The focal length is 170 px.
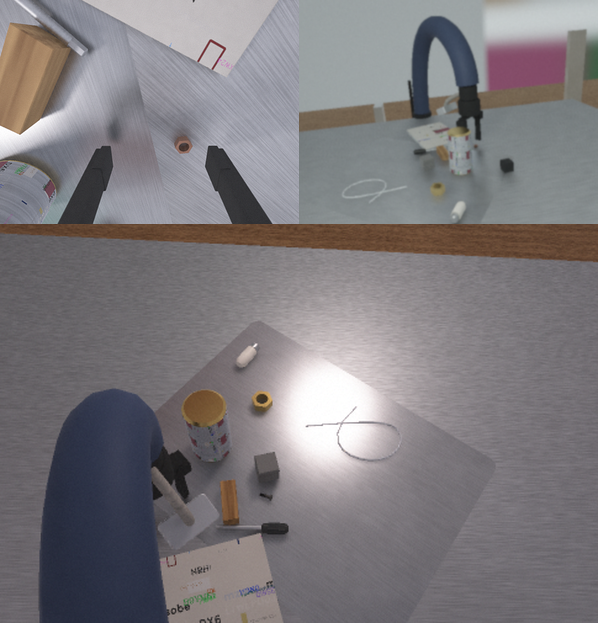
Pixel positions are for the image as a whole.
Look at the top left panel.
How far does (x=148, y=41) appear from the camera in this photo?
11.1 cm

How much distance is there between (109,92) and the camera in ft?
0.410

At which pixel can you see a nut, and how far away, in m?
(184, 148), 0.144 m

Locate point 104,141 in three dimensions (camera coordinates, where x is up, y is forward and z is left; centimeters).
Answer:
(-2.5, 14.2, 3.8)

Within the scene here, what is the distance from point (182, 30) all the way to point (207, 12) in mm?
17

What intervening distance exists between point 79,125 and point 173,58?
0.091m

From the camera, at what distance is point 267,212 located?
0.602 feet

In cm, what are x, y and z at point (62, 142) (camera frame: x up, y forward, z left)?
(-2.7, 14.2, 7.5)

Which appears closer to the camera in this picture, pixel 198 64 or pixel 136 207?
pixel 198 64

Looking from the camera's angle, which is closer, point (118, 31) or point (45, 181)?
point (118, 31)

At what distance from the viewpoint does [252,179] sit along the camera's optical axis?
0.535 ft

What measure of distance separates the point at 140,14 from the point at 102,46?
33 mm

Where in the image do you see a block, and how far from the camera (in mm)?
(28,75), 95 mm

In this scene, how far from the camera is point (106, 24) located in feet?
0.349

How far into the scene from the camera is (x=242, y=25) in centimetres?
9.9

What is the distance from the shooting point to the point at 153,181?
6.38 inches

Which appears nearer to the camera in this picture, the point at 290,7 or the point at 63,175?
the point at 290,7

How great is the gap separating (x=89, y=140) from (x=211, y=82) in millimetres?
109

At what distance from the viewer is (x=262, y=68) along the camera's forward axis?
11.9cm
